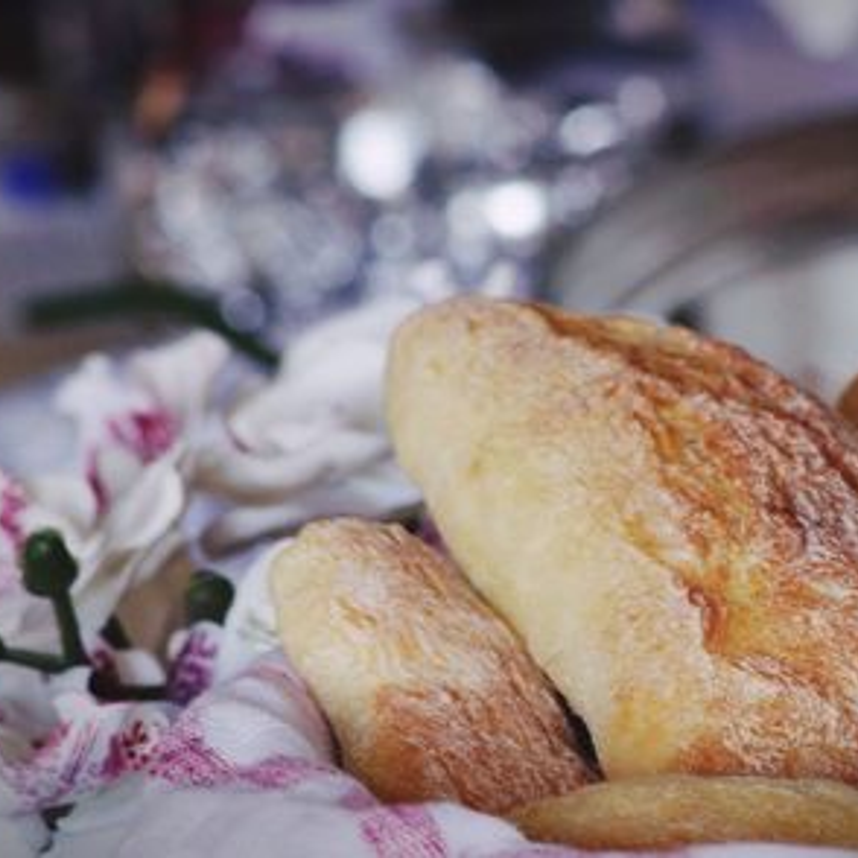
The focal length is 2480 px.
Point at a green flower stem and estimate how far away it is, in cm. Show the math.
Position in the image: (144, 307)
Edge pixels: (27, 302), (275, 351)
Apparent size = sqrt((275 - 27)^2 + (351 - 302)^2) = 253 px
Physical size: about 6.0 cm
Depth = focal length * physical size / apparent size = 2480 * 6.0 / 253 = 58.8 cm
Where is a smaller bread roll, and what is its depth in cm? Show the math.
Position in the image: (418, 672)
Edge pixels: (293, 544), (541, 798)
Apparent size = sqrt((541 - 293)^2 + (798 - 544)^2) = 355 px
Physical size: about 6.7 cm
Depth = focal length * physical size / apparent size = 2480 * 6.7 / 355 = 46.8 cm
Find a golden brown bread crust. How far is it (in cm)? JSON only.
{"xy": [710, 555], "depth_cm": 46.4}
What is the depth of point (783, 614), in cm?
46.1
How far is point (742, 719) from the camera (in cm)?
45.2
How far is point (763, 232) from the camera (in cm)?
76.0
